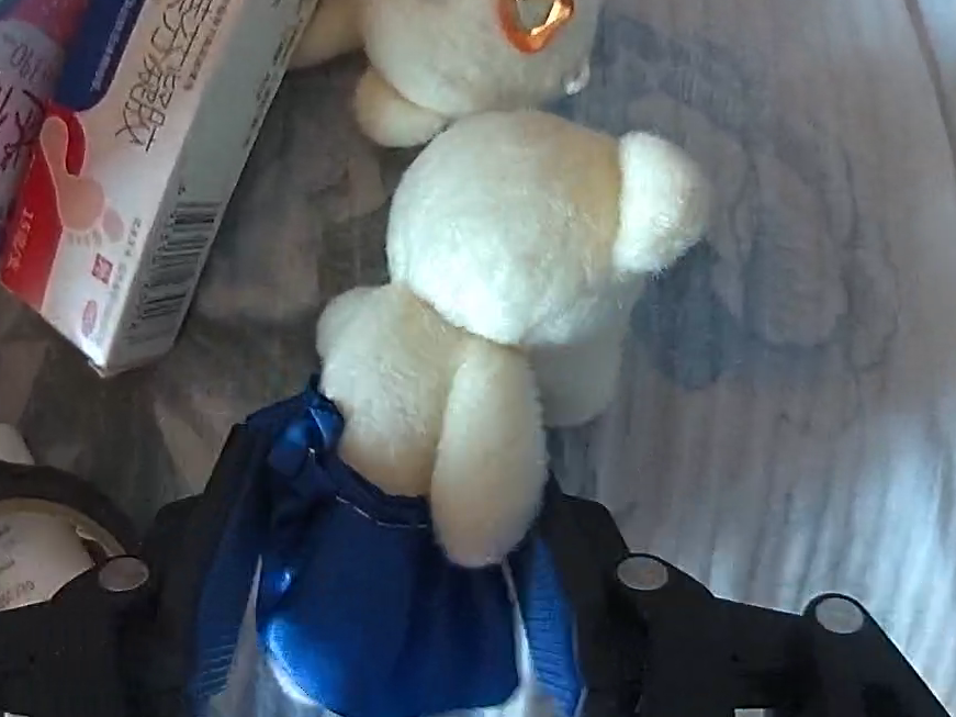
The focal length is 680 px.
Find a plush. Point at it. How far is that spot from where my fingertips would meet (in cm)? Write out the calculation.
Where the fingertips would meet: pixel (393, 450), depth ≈ 12.9 cm
Plush: pixel (527, 234), depth ≈ 9.1 cm
Ahead = object depth − fingertip depth = 9.1 − 12.9 = -3.8 cm
Right of the fingertips ≈ 1.8 cm
Down from the fingertips ≈ -4.0 cm
Total distance = √(ahead² + right² + down²) = √((-3.8)² + 1.8² + (-4.0)²) = 5.8 cm
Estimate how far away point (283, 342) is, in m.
0.13
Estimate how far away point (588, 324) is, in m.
0.10
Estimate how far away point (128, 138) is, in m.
0.12
